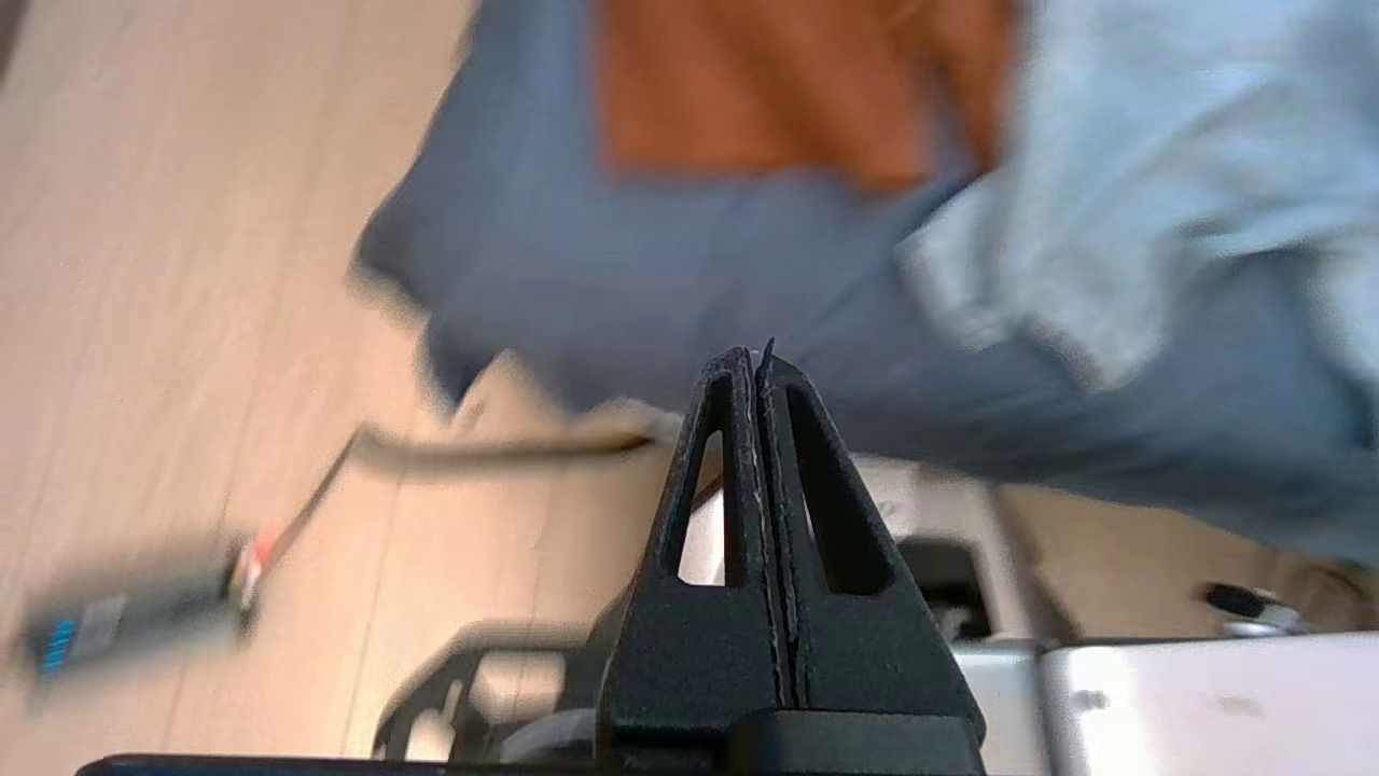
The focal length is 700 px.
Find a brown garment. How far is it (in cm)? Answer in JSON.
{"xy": [754, 84], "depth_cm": 43.8}
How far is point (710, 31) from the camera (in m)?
0.432
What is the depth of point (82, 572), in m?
0.910
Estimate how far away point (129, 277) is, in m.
0.980
